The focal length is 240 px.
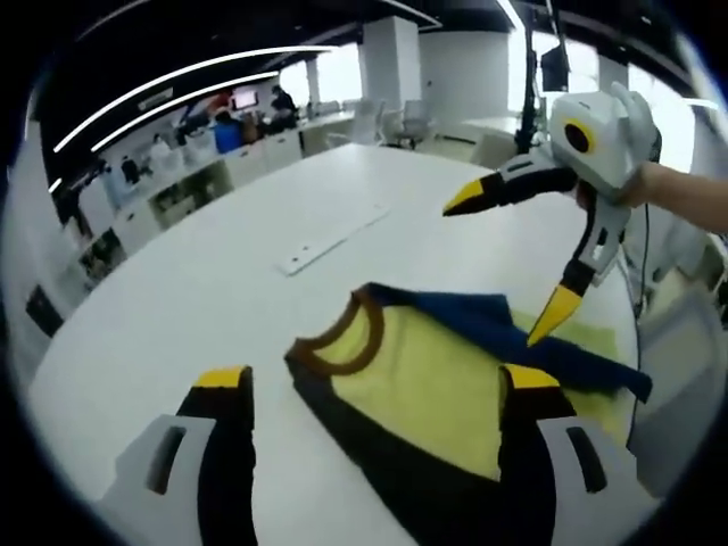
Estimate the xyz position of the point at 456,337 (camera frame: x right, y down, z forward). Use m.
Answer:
(0.099, 0.084, 0.268)

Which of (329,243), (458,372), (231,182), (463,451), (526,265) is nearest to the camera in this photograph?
(463,451)

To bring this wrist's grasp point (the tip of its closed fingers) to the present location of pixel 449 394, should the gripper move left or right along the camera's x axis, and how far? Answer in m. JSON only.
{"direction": "right", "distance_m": 0.081}

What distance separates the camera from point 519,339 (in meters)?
0.223

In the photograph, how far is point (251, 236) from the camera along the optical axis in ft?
1.632

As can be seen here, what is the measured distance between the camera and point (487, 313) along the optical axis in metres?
0.256

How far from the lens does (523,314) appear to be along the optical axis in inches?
11.14

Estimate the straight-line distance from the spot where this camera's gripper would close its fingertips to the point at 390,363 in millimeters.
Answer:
142

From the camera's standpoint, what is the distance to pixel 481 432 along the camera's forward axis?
0.175 metres

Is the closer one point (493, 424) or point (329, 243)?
point (493, 424)

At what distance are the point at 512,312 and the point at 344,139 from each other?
215.2 cm

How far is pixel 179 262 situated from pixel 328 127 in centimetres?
323.5

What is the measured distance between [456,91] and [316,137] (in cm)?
290.9

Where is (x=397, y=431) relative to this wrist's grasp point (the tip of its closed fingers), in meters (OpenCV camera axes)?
(0.025, 0.105, 0.064)

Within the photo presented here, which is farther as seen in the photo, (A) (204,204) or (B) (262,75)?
(B) (262,75)

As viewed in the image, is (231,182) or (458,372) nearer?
(458,372)

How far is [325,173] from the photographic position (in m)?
0.773

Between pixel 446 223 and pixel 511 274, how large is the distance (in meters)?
0.176

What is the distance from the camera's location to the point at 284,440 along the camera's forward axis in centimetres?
18.9

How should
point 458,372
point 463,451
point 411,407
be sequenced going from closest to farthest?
1. point 463,451
2. point 411,407
3. point 458,372

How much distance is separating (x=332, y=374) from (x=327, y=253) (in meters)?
0.238

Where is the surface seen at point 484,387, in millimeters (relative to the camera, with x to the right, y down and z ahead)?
(117, 128, 214)

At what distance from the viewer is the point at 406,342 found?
27.2 cm

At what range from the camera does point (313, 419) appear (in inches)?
8.27

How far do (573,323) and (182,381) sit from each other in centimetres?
56.4

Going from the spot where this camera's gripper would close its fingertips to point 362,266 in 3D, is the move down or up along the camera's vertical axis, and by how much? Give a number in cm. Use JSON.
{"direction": "up", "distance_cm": 5.1}

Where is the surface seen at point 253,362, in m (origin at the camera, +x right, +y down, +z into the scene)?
(-0.153, 0.121, 0.263)
